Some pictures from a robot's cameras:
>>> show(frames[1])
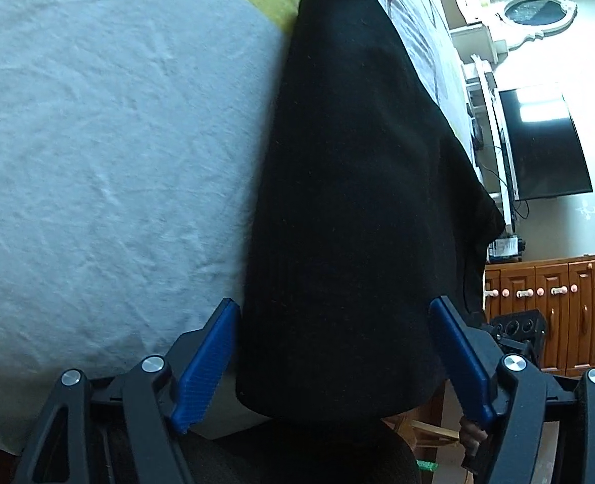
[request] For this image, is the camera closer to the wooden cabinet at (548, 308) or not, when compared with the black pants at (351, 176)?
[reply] No.
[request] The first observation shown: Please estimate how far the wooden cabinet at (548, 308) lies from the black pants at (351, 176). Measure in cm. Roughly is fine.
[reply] 166 centimeters.
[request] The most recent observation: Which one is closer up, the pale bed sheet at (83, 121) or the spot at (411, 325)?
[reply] The pale bed sheet at (83, 121).
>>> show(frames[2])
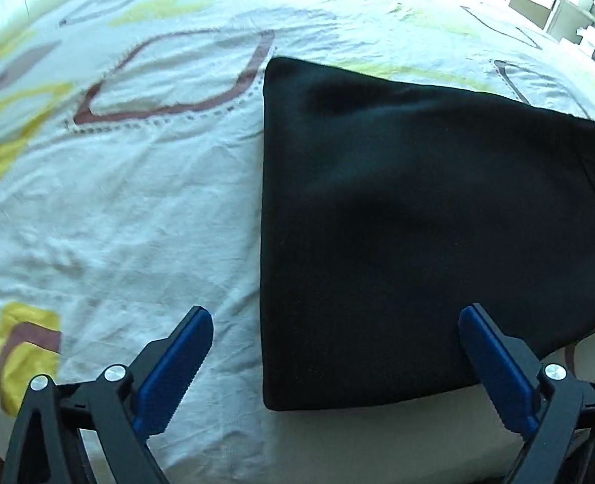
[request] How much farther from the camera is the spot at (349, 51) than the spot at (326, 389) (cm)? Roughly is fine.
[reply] 23 centimeters.
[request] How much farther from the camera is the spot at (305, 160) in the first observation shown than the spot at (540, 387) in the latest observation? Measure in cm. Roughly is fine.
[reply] 7 centimeters.
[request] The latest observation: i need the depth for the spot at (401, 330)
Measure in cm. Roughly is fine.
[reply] 12 centimeters.
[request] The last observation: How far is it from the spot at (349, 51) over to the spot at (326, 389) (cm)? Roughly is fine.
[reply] 38 centimeters.
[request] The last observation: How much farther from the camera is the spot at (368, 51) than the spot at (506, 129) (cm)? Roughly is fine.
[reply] 16 centimeters.
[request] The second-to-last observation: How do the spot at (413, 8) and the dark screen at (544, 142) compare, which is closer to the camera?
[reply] The spot at (413, 8).
